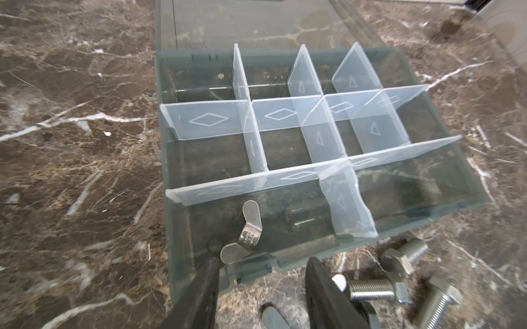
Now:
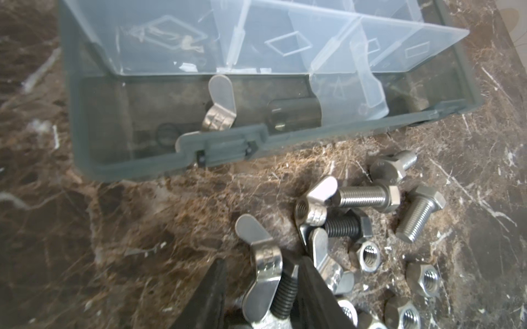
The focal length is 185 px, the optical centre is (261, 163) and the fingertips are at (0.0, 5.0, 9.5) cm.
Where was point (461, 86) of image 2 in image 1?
[464, 179]
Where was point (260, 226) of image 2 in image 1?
[282, 319]
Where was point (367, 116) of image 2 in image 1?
[363, 231]
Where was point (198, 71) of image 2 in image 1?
[236, 194]
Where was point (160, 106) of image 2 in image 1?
[210, 222]
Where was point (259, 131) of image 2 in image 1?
[277, 260]
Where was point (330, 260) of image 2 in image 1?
out of view
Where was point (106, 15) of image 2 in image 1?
[186, 196]
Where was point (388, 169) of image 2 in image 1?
[395, 263]
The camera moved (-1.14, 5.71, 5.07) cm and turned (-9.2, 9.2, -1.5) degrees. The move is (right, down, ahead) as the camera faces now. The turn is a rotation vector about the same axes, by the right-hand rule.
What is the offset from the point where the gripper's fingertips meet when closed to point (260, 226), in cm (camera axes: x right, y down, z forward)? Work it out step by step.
In image 1: (282, 319)
Lens distortion: small, but non-square pixels can throw off triangulation
Estimated depth ≈ 12.2 cm
Right of the camera ≈ 0.0 cm
Down from the camera ≈ 3.9 cm
Offset = (right, down, depth) − fingertips = (0.0, 3.9, 12.2) − (0.0, 5.0, 9.5) = (0.0, -1.1, 2.7) cm
Between the fingers? no
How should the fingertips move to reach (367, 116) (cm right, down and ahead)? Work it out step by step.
In image 1: (363, 231)
Lens distortion: small
With the camera's turn undone = (363, 231) rotated by (9.2, -9.2, 1.5) degrees = (323, 197)
Parallax in y = 197 − 116 = 81 px
Pixels from centre = 197 − 163 = 34 px
Depth = (focal length × move down − pixels from centre × move ahead) / parallax = (185 × 5.71 − 34 × 5.07) / 81 = (1056.35 − 172.38) / 81 = 883.97 / 81 = 10.9 cm
Right of the camera ≈ 6.2 cm
Down from the camera ≈ -2.6 cm
Offset = (right, down, depth) − fingertips = (6.2, -2.6, 10.9) − (0.0, 5.0, 9.5) = (6.2, -7.6, 1.4) cm
Between the fingers? no
